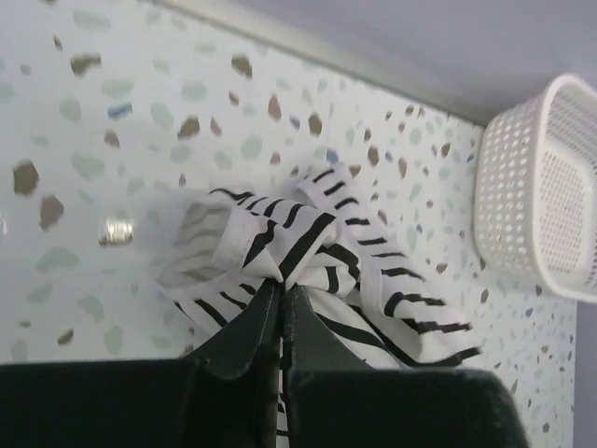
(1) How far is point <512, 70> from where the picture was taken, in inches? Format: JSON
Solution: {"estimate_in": 15.1}
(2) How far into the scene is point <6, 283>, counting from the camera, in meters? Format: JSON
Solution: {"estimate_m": 0.209}
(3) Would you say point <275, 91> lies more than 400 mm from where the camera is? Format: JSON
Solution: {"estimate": false}
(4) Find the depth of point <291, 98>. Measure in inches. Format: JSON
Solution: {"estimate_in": 12.2}
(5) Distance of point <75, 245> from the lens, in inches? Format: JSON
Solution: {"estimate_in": 8.9}
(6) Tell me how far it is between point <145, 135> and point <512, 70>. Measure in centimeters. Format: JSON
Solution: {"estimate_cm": 37.2}
